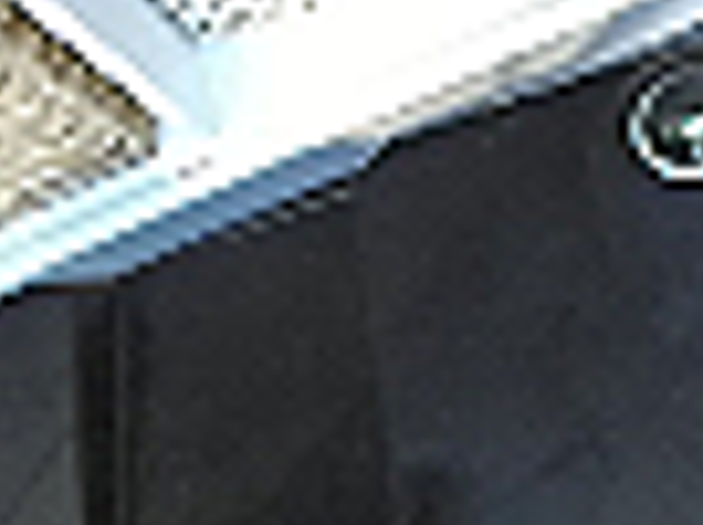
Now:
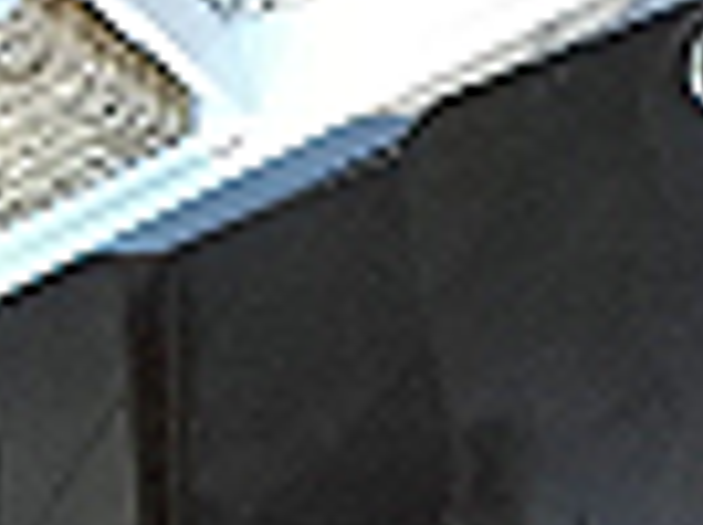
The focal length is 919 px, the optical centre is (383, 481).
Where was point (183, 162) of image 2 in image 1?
[144, 183]
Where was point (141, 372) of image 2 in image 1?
[90, 402]
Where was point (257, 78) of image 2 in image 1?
[221, 100]
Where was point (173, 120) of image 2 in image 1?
[133, 142]
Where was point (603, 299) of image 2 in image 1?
[544, 351]
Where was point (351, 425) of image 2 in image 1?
[297, 463]
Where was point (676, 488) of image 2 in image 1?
out of view
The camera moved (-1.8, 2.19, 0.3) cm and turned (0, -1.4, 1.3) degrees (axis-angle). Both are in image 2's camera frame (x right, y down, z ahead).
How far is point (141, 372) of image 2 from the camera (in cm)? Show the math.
In image 1: (90, 402)
Lens distortion: small
With the camera's turn undone = (90, 402) rotated by (0, 1.4, -1.3) degrees = (113, 409)
Disparity in y = 409 - 372 = 37 px
Pixels from centre = 409 - 481 = -72 px
Depth = (focal length · move down - pixels from centre · move ahead) / disparity = (919 · 2.19 - (-72) · 0.3) / 37 = (2012.61 - (-21.6)) / 37 = 2034.21 / 37 = 55.0 cm
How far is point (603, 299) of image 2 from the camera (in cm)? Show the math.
In image 1: (544, 351)
Lens distortion: small
With the camera's turn undone = (544, 351) rotated by (0, 1.4, -1.3) degrees = (564, 347)
Disparity in y = 347 - 299 = 48 px
Pixels from centre = 347 - 481 = -134 px
Depth = (focal length · move down - pixels from centre · move ahead) / disparity = (919 · 2.19 - (-134) · 0.3) / 48 = (2012.61 - (-40.2)) / 48 = 2052.81 / 48 = 42.8 cm
